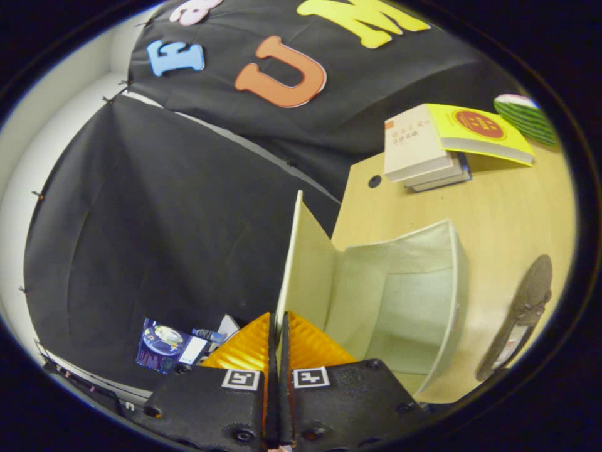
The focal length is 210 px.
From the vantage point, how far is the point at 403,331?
327 millimetres

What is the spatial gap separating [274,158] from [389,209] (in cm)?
67.8

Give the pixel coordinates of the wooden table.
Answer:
[495, 206]

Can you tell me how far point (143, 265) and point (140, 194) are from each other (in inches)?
14.54

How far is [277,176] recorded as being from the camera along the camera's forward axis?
99.0 centimetres

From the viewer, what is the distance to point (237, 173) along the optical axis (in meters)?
0.90

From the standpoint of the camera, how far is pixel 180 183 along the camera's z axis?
0.79 m

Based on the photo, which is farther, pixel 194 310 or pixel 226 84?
pixel 194 310

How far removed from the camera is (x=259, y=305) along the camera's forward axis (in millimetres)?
965

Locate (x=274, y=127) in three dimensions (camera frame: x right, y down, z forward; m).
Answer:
(-0.104, -0.512, 0.825)

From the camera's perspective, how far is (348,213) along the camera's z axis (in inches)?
28.20

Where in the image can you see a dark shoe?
[523,314]

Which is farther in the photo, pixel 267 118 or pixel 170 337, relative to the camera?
pixel 267 118

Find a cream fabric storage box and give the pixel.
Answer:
(454, 282)

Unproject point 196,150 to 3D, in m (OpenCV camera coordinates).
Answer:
(-0.472, -0.412, 0.809)

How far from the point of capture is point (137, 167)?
2.243ft

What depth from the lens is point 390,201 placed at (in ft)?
1.89

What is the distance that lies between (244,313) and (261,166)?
85.5cm

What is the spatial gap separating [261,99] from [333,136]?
34.9cm
